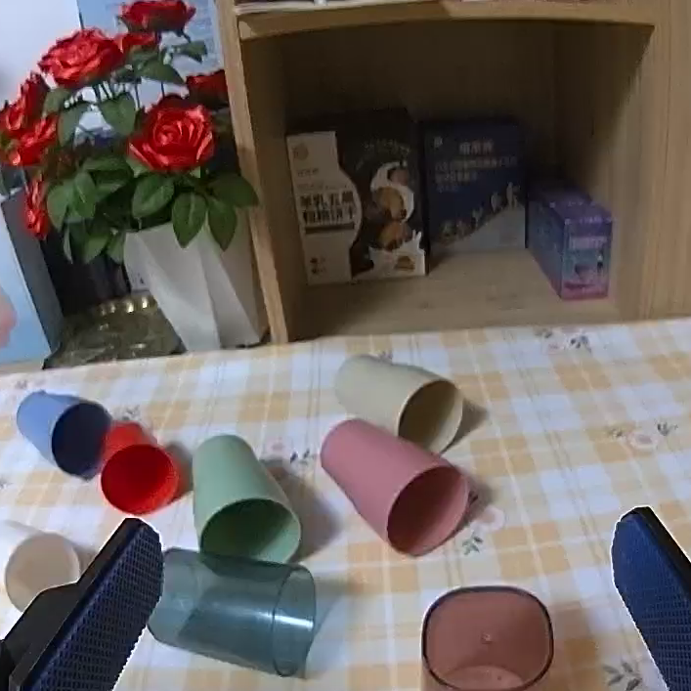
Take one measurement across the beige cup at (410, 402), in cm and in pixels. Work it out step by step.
True span ≈ 11.5 cm
Endpoints: (339, 369), (460, 426)
Span in pixels = √((460 − 339)² + (426 − 369)²) = 134 px
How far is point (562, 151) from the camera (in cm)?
85.2
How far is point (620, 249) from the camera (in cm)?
69.3
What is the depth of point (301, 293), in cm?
79.4
